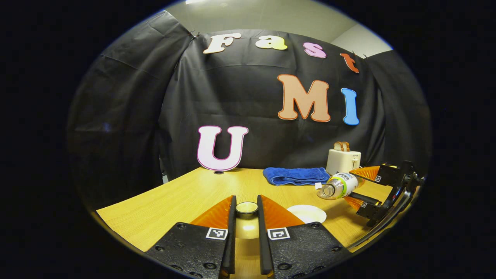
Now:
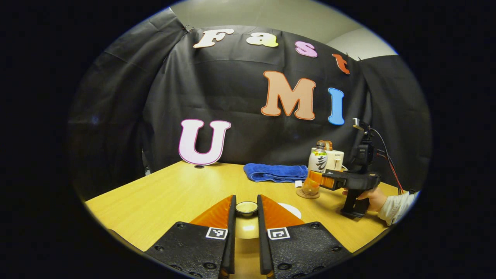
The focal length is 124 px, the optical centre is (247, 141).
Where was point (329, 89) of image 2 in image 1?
[342, 89]
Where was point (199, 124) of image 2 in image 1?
[217, 131]
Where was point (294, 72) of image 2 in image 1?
[306, 74]
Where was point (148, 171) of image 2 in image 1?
[165, 178]
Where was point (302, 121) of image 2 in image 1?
[318, 123]
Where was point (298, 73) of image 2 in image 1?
[311, 75]
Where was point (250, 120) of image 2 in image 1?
[268, 124]
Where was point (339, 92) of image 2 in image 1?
[352, 92]
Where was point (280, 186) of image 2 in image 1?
[300, 189]
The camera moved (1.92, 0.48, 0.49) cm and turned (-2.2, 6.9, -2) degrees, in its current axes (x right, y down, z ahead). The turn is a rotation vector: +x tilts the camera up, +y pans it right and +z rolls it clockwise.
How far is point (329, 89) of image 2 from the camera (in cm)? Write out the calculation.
Match in image 1: (342, 89)
Lens distortion: too large to triangulate
Estimated depth ≈ 64.7 cm
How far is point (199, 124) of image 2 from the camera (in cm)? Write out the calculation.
Match in image 1: (217, 131)
Lens distortion: small
Without the rotation = (217, 131) rotated by (2.2, -6.9, 2) degrees = (201, 124)
Disparity in x = 201 - 199 = 2 px, too small to triangulate
Estimated depth ≈ 68.9 cm
